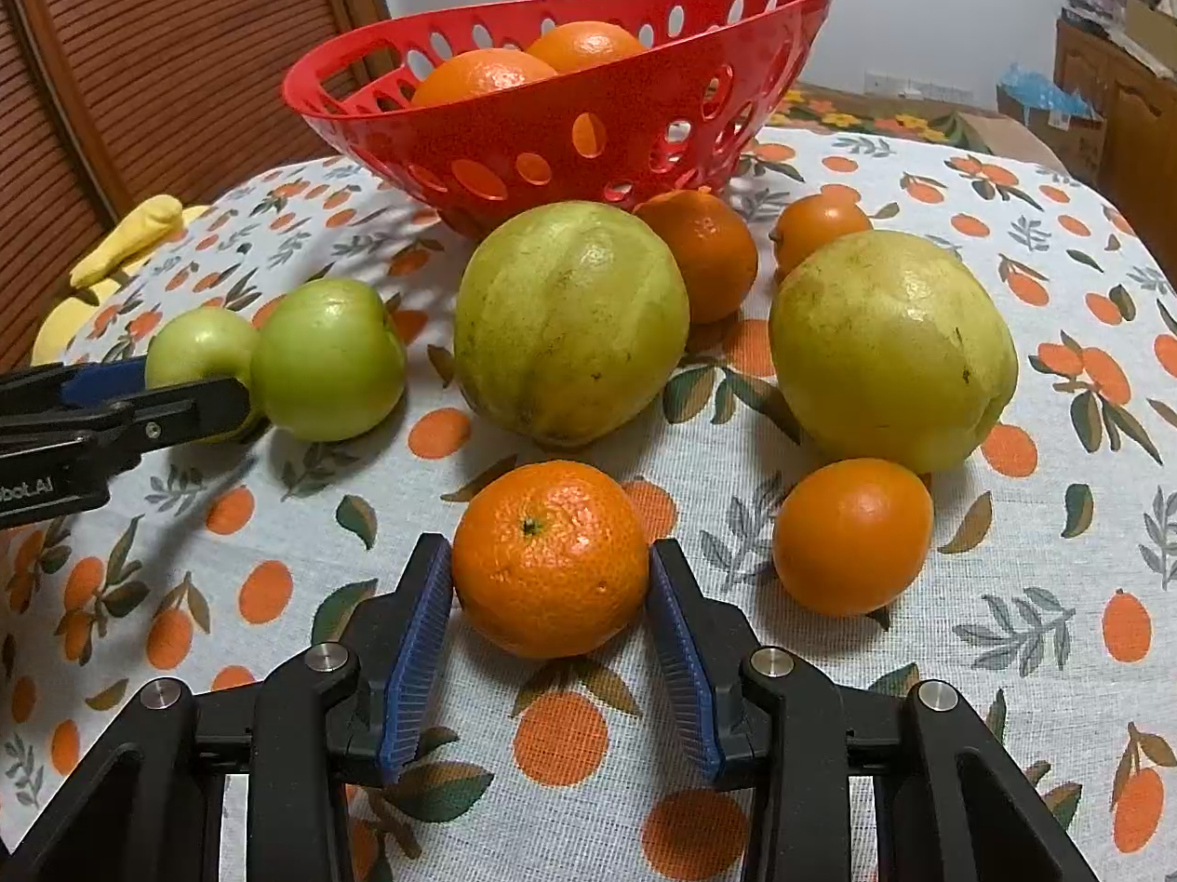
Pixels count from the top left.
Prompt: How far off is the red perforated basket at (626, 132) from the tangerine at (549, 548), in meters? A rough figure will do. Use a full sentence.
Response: The straight-line distance between the tangerine at (549, 548) and the red perforated basket at (626, 132) is 0.12 m.

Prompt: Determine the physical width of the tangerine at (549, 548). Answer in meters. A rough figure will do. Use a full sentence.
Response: The real width of the tangerine at (549, 548) is roughly 0.04 m.

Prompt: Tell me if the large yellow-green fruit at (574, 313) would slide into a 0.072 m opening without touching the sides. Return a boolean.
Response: true

